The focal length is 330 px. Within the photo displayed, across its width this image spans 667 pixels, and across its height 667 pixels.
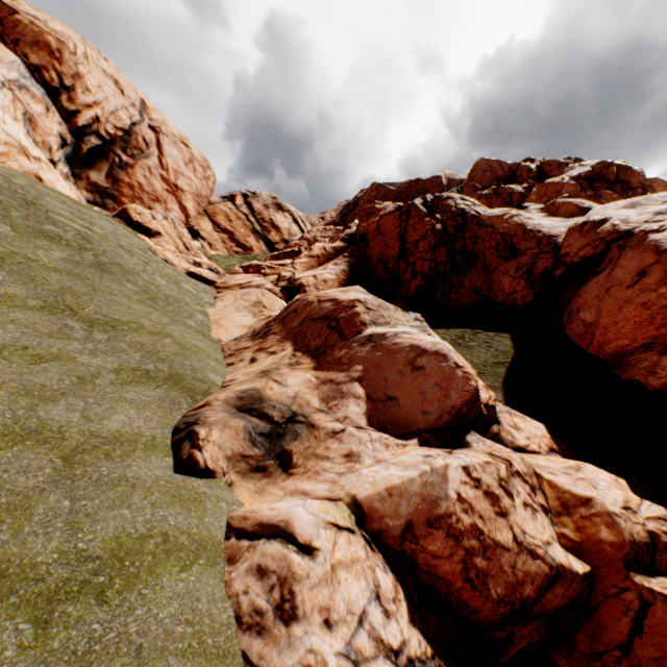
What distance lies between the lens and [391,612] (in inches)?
258

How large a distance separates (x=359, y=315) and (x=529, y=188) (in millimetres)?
57208

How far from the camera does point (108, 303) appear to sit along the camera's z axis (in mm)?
13516

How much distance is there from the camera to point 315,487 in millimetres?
8805

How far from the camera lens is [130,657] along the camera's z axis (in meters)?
4.81

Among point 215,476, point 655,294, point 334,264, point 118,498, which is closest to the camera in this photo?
point 118,498

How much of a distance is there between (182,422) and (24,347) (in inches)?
189

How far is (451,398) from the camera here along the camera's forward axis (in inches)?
409

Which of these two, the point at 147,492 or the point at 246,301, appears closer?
the point at 147,492

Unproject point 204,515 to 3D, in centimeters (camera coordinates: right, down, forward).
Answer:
(-292, 413, 757)

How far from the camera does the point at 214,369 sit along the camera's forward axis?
13.6 m

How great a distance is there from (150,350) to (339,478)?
815cm

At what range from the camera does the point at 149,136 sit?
136ft

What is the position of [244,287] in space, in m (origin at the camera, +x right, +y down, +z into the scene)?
(-7.56, -3.93, 28.28)

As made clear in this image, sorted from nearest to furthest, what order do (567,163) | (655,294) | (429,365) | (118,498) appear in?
1. (118,498)
2. (429,365)
3. (655,294)
4. (567,163)

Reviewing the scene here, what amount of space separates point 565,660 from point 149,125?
5507 centimetres

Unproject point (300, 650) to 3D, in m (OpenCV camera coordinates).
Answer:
(-0.53, 5.17, 5.43)

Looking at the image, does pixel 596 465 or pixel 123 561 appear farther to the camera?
pixel 596 465

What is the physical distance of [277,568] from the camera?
21.4 feet

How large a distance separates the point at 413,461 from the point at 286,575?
4097 millimetres

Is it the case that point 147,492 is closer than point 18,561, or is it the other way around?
point 18,561

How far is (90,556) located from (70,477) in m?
1.83

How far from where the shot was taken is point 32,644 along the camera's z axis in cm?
459
